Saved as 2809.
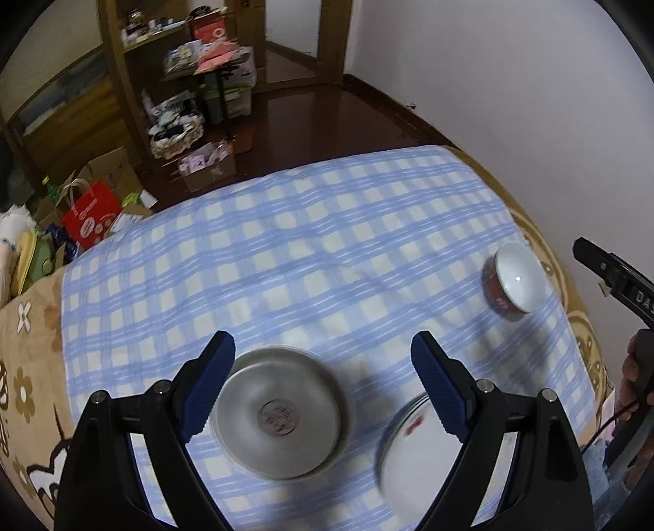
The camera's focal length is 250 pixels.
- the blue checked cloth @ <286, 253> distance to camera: 13.0 inches
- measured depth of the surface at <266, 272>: 12.5 inches
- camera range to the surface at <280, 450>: 7.6 inches
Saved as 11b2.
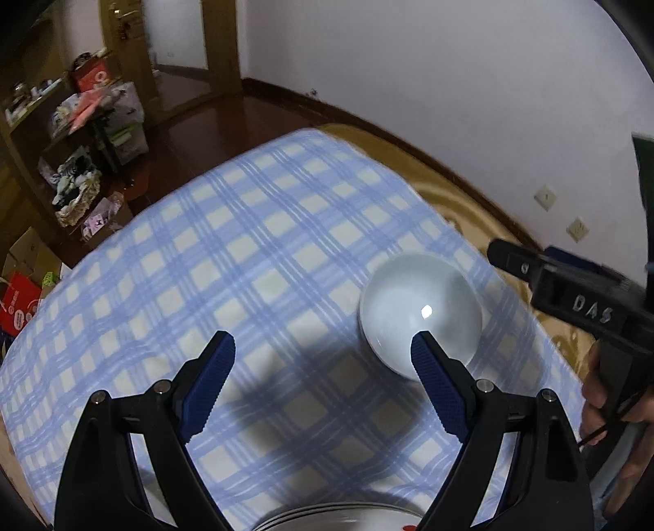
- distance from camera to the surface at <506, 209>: 33.9 inches
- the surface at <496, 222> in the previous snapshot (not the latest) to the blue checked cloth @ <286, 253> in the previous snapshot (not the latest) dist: 15.3 inches
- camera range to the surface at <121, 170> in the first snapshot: 29.3 inches
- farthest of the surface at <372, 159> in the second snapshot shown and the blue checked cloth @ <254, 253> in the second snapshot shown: the surface at <372, 159> in the second snapshot shown
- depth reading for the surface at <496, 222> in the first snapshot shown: 15.5 inches
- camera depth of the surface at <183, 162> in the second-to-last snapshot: 35.7 inches
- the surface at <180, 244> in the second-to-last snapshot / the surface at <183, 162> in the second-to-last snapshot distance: 32.5 inches
